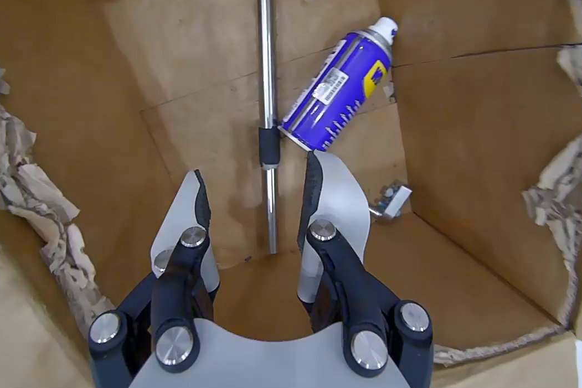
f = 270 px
* **real length of the blue spray can (millimetres):** 123
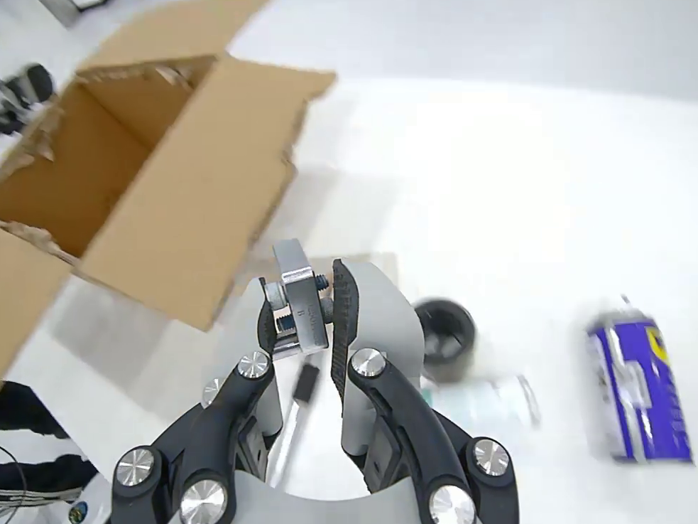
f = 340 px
* **real length of the blue can (millimetres):** 94
